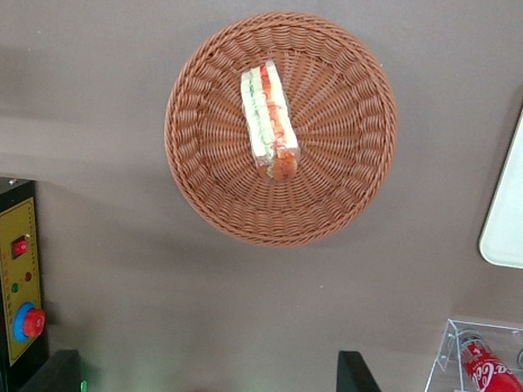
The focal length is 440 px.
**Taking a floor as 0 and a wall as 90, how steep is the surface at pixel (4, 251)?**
89 degrees

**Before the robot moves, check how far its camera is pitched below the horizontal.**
75 degrees

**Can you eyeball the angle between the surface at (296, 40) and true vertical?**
34 degrees

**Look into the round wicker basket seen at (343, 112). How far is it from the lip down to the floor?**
0.048 metres

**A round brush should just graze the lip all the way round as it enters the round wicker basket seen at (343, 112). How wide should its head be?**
0.275 metres

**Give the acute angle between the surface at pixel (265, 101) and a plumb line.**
38 degrees

